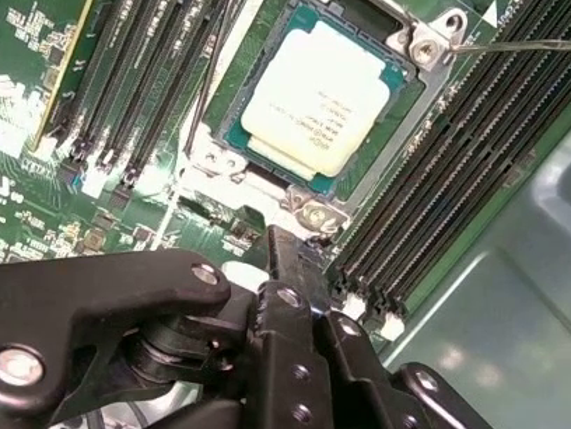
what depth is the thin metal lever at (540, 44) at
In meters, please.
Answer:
Close to 0.149 m.
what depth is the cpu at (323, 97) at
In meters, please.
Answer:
Close to 0.195 m.
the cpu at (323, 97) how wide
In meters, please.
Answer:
My estimate is 0.044 m.
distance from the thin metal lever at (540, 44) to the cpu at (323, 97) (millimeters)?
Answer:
roughly 70 mm
